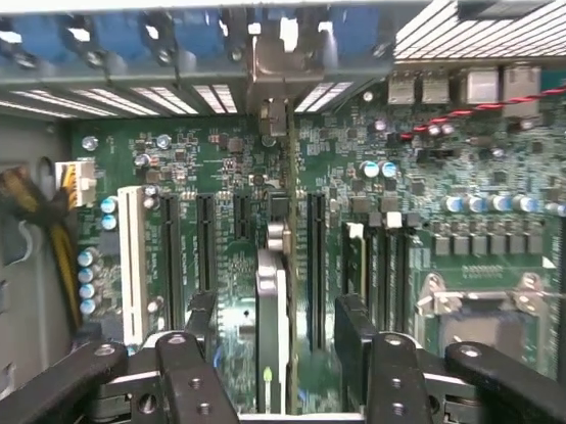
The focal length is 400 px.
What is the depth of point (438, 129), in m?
0.211
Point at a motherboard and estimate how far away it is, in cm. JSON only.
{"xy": [431, 220], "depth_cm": 22.6}
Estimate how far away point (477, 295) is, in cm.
22.2
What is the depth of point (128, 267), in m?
0.217
